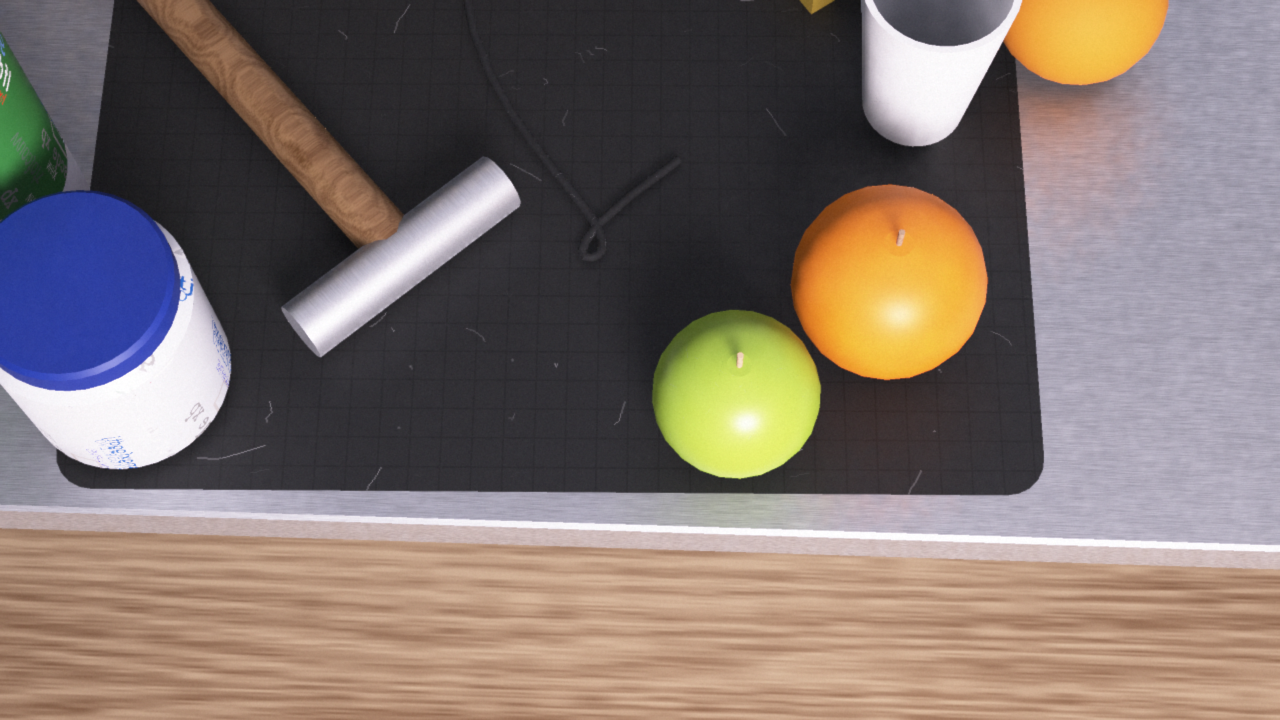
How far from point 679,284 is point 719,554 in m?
0.649

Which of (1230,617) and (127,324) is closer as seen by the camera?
(127,324)

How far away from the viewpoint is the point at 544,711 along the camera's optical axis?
1433 millimetres

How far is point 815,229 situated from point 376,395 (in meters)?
0.200

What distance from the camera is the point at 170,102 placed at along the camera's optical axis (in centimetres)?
89.1

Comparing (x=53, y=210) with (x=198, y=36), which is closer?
(x=53, y=210)

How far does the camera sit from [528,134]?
0.879 metres

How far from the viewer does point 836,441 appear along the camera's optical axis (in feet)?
2.716

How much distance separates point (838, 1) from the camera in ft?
2.984

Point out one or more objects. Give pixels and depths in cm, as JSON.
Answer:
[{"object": "cup", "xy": [922, 75], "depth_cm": 81.0}]

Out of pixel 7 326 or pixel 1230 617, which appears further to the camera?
pixel 1230 617

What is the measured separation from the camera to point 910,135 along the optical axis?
2.853 feet

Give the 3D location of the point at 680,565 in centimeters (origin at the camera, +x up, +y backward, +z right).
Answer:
(-15.5, -147.4, 3.0)

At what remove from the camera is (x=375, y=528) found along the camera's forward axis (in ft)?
2.709

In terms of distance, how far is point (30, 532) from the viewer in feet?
4.877

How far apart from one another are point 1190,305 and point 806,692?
655 millimetres

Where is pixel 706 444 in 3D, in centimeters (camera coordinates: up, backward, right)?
(-3.4, -77.7, 2.6)

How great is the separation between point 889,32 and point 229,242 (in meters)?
0.302
